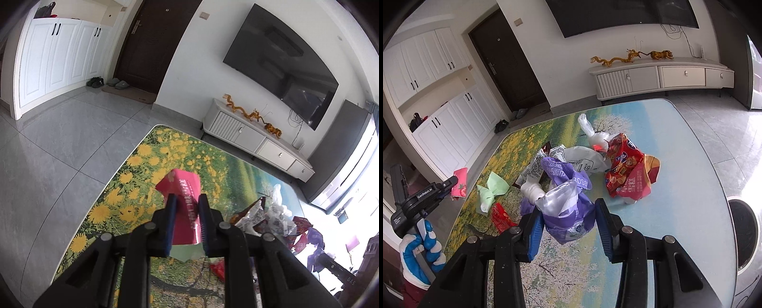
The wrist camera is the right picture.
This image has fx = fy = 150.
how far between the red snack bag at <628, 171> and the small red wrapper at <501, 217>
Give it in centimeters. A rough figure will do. 22
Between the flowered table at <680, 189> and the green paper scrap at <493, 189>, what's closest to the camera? flowered table
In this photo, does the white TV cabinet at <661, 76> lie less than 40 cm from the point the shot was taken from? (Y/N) N
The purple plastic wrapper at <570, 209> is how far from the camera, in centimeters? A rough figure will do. 10
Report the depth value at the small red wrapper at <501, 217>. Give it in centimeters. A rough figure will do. 22
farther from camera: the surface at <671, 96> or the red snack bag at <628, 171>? surface at <671, 96>
